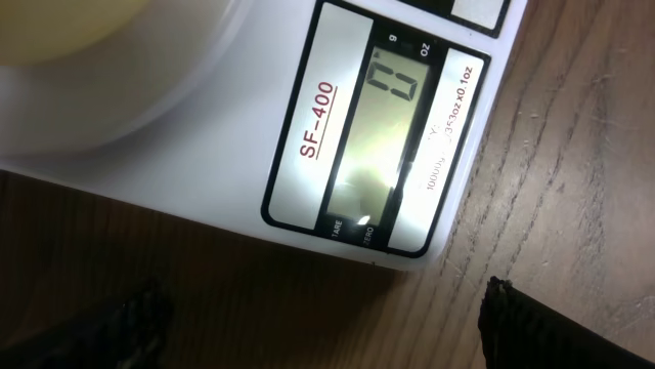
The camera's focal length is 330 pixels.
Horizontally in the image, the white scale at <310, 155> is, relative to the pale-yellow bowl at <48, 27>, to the right.
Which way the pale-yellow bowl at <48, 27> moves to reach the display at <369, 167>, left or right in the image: right.
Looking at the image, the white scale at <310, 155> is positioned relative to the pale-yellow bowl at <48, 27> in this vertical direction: down.
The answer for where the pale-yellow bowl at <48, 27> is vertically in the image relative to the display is up.
